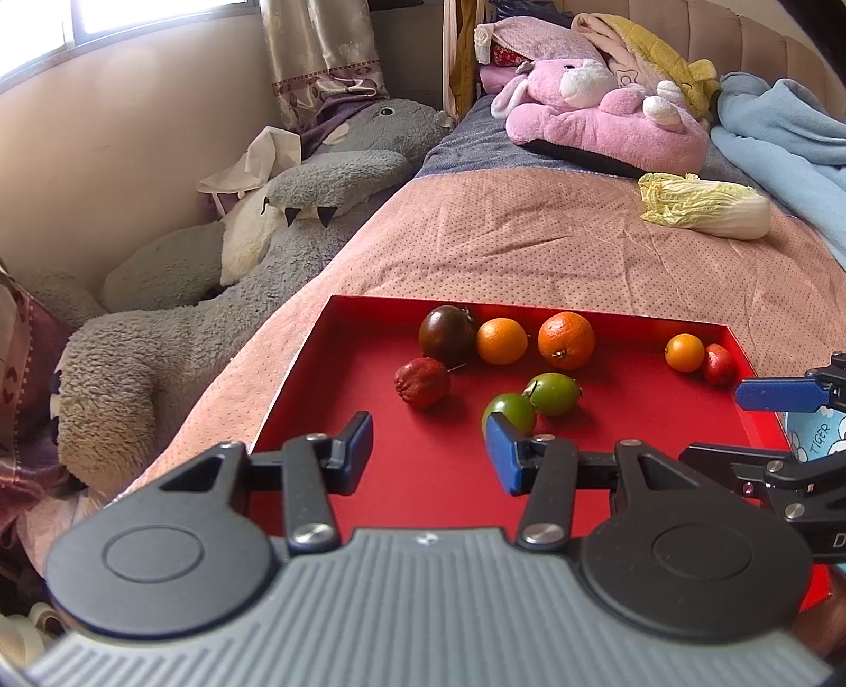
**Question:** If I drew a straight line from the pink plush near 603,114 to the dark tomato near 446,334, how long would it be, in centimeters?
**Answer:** 51.1 centimeters

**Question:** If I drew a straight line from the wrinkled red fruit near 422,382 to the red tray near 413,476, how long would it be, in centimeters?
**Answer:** 5.6 centimeters

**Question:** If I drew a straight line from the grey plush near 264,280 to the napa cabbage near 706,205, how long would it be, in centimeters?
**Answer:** 76.4 centimeters

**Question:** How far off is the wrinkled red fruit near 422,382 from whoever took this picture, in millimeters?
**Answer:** 234 millimeters

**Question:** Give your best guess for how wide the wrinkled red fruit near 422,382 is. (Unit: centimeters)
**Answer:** 3.3 centimeters

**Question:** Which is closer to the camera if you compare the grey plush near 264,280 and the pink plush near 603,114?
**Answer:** The pink plush

